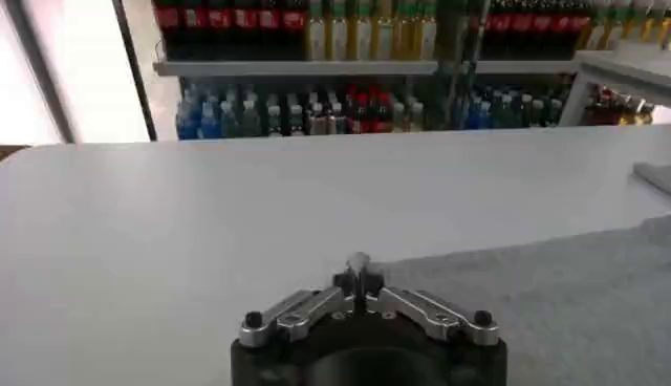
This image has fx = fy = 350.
Say how far the grey shirt at pixel (566, 303) is from the surface at (294, 111).
Answer:
105.7 cm
how far apart the surface at (600, 109) and the surface at (100, 356)
Answer:
167.3 cm
Compute the depth of the surface at (213, 131) in camera coordinates.
Answer:
114.2 cm
Depth to the grey shirt at pixel (566, 303), please.
Answer:
21.5 cm
